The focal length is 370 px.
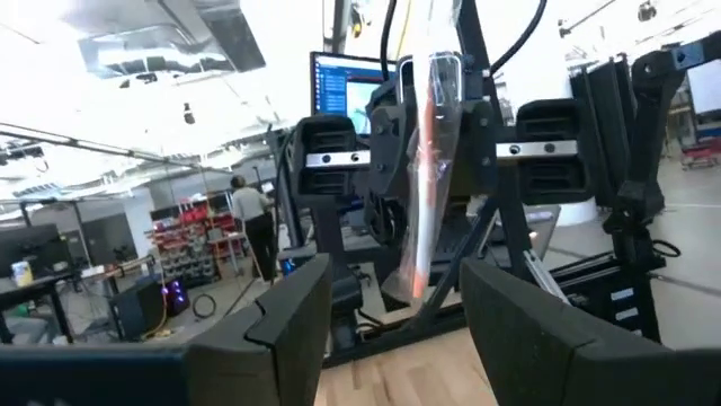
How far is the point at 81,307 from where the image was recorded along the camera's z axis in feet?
12.366

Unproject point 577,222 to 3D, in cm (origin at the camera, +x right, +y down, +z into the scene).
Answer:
(238.7, 18.0, 405.5)

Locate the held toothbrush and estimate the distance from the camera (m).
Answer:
(428, 169), 0.179 m

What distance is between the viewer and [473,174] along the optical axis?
20.9 cm

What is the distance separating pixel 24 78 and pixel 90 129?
34.96 inches

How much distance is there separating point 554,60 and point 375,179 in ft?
14.863

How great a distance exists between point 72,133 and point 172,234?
1567 mm

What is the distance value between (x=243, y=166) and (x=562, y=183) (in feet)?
16.561

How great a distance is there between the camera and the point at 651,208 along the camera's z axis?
68.8 cm

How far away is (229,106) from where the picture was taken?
180.59 inches

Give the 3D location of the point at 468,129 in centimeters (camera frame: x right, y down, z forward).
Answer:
(6.0, -4.5, 21.0)

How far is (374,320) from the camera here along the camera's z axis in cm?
71.4

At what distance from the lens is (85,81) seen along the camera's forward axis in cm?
367.4

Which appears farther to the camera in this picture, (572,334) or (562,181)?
(562,181)

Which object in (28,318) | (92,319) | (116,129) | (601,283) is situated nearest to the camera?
(601,283)

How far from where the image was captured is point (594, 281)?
69.1cm

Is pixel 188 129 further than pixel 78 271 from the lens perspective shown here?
Yes

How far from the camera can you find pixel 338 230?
24.48 inches
